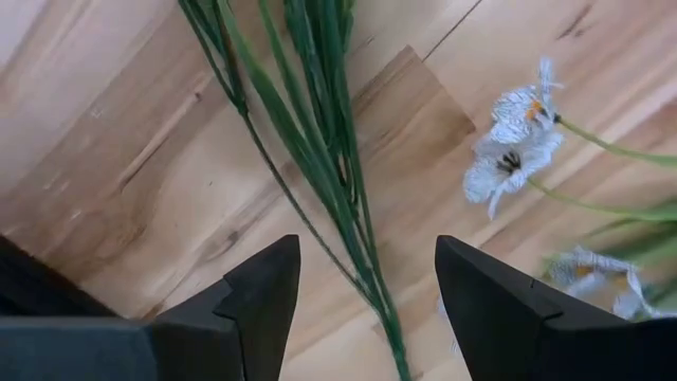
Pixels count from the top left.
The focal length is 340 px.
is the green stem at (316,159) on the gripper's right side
nope
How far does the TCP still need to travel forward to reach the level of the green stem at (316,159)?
3.9 cm
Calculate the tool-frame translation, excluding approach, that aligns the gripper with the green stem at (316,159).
2.0 cm to the left, 2.1 cm up
